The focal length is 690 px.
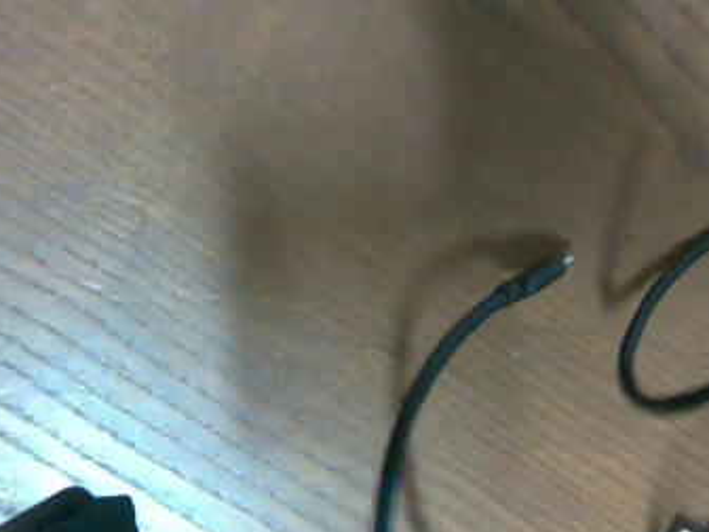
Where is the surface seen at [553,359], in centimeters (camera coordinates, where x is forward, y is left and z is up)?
(20.4, -6.1, -2.9)

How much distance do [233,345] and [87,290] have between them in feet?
0.129

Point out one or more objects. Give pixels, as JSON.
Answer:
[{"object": "black cable", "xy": [423, 393]}]

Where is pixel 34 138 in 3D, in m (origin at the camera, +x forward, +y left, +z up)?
(0.186, 0.080, 0.032)

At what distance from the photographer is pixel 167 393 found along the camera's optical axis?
0.190m

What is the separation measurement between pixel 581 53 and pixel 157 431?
0.540 ft

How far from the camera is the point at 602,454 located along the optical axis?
0.677ft

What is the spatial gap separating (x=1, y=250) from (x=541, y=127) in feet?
0.495

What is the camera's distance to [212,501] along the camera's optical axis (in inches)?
7.53

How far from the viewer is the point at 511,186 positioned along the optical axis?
0.664ft

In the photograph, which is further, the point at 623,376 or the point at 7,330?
the point at 623,376

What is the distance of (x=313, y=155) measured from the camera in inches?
7.67

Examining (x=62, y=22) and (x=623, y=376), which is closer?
(x=62, y=22)

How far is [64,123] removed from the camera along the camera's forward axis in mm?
187

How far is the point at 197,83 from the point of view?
0.191 m

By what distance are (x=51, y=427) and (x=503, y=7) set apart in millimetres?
171

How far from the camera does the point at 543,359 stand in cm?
20.4
